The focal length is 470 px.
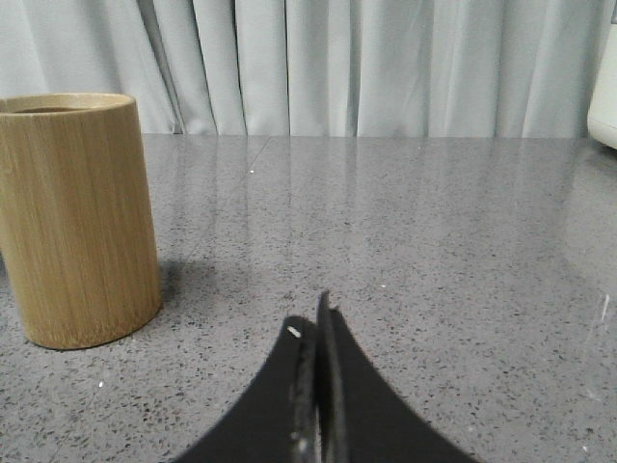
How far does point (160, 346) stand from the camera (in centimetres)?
26.8

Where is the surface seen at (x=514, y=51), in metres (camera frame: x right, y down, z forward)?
(0.299, -0.242, 0.687)

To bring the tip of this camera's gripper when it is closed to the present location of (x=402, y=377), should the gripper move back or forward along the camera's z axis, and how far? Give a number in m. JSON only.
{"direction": "forward", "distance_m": 0.127}

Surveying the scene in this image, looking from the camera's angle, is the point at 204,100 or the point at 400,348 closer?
the point at 400,348

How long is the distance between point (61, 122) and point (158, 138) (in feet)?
1.82

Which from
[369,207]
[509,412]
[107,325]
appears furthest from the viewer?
[369,207]

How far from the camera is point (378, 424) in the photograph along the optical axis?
69mm

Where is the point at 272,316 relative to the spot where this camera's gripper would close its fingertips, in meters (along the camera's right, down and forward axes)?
(-0.023, 0.028, 0.178)

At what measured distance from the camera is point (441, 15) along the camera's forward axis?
676 millimetres

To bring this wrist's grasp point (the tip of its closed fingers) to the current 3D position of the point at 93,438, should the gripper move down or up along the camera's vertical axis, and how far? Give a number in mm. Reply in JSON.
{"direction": "down", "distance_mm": 63}

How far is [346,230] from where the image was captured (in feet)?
1.38

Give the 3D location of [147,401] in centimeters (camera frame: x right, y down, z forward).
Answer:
(-7.6, 8.7, 23.0)

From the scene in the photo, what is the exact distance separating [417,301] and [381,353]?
61 mm

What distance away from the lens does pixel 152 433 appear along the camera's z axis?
21.2cm

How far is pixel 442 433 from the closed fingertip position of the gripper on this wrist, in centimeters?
12.6

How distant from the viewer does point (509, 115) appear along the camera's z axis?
722 millimetres

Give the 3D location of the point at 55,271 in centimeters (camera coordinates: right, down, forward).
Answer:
(-12.9, 2.6, 24.8)

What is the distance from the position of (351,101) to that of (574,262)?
454 mm

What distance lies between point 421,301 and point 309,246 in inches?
4.38

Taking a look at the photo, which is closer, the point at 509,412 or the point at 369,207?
the point at 509,412

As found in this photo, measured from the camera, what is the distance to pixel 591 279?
1.100 ft

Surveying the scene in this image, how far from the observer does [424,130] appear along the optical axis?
0.74 metres

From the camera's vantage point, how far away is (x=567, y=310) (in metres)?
0.30

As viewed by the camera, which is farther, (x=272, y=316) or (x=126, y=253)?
(x=272, y=316)

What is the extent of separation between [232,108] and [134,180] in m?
0.52

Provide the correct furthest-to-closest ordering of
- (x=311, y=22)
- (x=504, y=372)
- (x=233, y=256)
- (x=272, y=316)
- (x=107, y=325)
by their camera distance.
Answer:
(x=311, y=22) > (x=233, y=256) > (x=272, y=316) > (x=107, y=325) > (x=504, y=372)

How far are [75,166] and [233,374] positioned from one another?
13.1 cm
